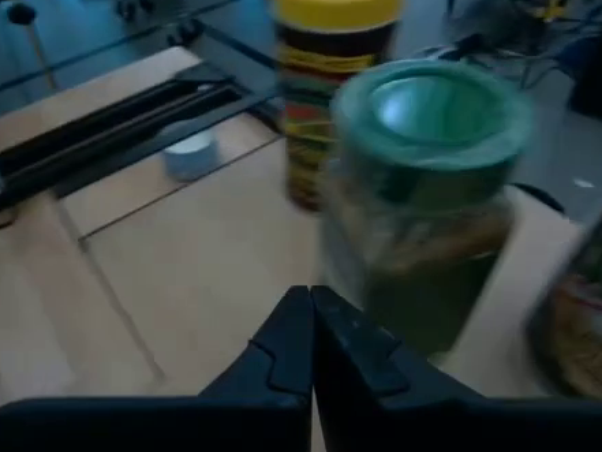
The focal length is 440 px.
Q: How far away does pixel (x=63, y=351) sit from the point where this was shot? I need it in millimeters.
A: around 334 mm
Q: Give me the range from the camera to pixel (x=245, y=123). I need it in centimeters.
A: around 52.8 cm
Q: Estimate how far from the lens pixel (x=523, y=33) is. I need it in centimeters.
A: around 234.7 cm
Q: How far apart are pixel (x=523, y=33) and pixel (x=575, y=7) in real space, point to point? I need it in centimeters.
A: around 23.4 cm
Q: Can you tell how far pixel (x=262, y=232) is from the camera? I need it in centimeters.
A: around 22.1 cm
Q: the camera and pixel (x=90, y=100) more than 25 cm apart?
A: yes
